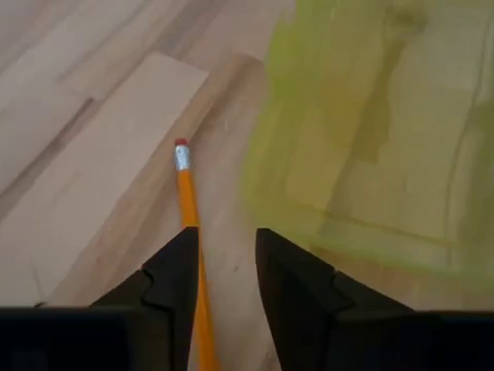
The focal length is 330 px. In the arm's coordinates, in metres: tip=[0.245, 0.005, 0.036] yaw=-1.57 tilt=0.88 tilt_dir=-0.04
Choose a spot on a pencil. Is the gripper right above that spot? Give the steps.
Pencil: at (204, 335)
Going straight down, the gripper lands at: (219, 283)
Error right in the image ≈ -0.007 m
Error up in the image ≈ -0.021 m
Image right, in the arm's axes = (cos(yaw), sin(yaw)) = (cos(-1.57), sin(-1.57)) = (0.001, -1.000)
Image up, in the arm's axes = (-sin(yaw), cos(yaw)) = (1.000, 0.001)
Move = error right · image right + error up · image up = -0.007 · (0.001, -1.000) + (-0.021) · (1.000, 0.001) = (-0.021, 0.007) m
New position = tip + move = (0.245, 0.005) + (-0.021, 0.007) = (0.224, 0.012) m
Length of the move = √((-0.021)² + 0.007²) = 0.022 m
Lined up (within 0.02 m)? 0.022 ≥ 0.02, so no
